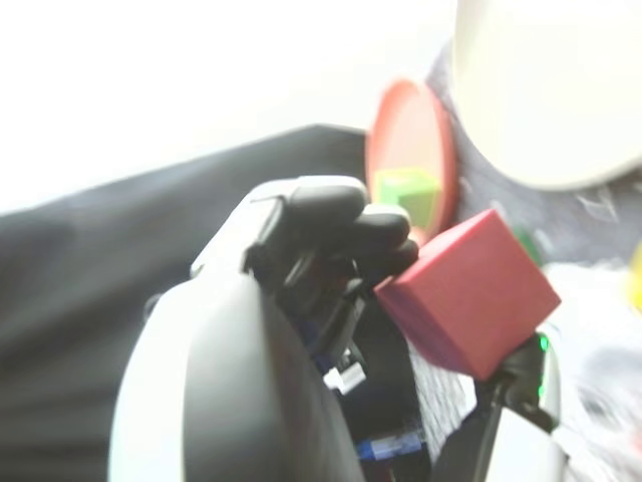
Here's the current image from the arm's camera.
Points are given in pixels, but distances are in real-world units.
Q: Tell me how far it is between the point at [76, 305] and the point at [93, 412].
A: About 0.103 m.
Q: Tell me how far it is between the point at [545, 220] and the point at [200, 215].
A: About 0.268 m.
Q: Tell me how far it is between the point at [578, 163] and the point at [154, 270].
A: About 0.318 m.
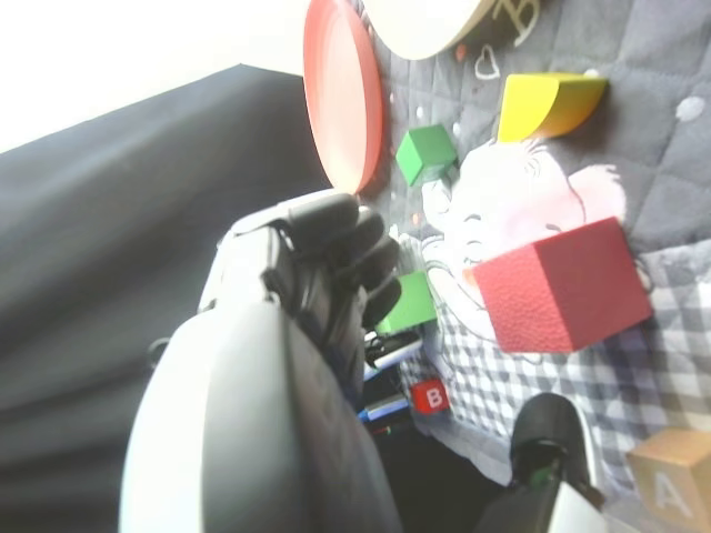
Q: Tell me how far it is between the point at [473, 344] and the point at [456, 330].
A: About 0.019 m.
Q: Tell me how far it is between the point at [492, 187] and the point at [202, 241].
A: About 0.269 m.
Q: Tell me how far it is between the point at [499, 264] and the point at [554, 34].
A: About 0.078 m.
